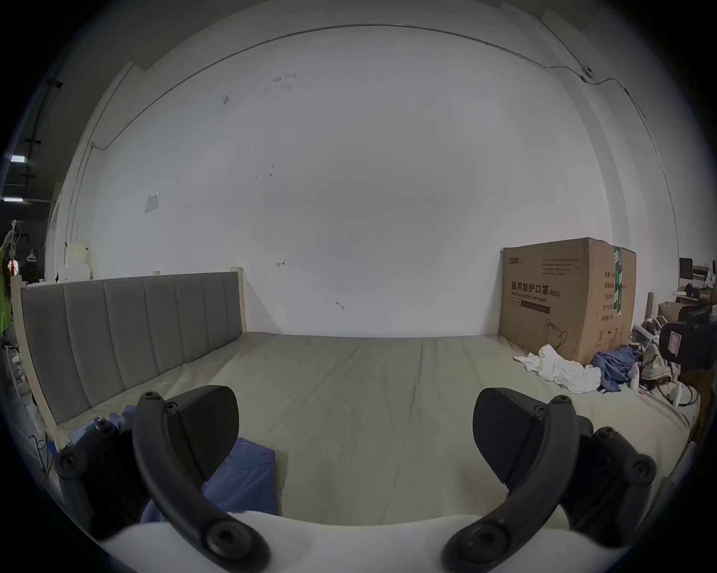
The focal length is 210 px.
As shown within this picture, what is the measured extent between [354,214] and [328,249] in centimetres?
22.9

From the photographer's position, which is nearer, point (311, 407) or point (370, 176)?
point (311, 407)

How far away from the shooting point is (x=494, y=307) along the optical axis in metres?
1.061

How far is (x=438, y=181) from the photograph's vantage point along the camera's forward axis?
3.354ft

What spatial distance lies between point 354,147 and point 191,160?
1.296 meters

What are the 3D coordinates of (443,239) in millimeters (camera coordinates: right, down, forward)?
(452, -255, 1051)

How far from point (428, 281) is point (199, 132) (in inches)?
81.52

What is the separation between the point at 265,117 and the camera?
3.456 ft

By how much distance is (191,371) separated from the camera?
22.67 inches

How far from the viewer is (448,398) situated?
50.4 cm

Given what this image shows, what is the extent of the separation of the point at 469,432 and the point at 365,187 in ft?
3.703

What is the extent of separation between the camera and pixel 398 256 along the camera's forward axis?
1.077 metres

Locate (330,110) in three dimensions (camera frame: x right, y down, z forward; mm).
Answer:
(-175, -1114, 1024)

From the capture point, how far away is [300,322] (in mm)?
1144

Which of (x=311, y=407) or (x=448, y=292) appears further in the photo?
(x=448, y=292)

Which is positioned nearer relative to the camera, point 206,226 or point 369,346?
point 369,346

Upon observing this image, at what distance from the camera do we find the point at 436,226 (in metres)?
1.048

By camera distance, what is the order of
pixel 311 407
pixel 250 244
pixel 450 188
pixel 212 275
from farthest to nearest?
pixel 250 244 → pixel 450 188 → pixel 212 275 → pixel 311 407

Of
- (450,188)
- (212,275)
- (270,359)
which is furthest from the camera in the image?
(450,188)

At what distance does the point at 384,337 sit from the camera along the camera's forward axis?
3.670 feet

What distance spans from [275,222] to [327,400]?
977mm

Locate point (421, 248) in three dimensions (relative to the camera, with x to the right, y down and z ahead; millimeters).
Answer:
(326, -203, 1065)

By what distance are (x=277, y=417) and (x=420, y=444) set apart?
1.093 feet
